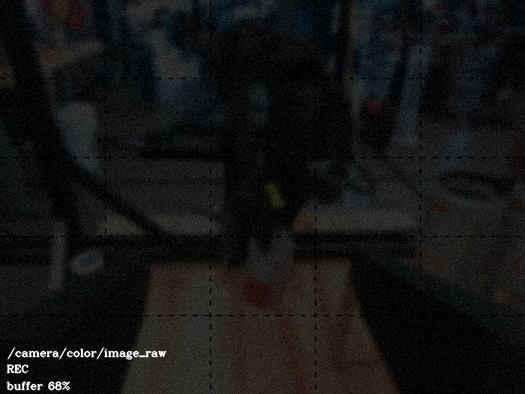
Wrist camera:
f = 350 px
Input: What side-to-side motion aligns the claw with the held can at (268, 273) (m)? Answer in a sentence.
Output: Centering the tool tip on the held can at (268, 273) calls for a sideways translation of 0.058 m right.
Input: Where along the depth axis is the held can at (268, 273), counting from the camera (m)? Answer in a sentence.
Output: The held can at (268, 273) is at a depth of 0.518 m.
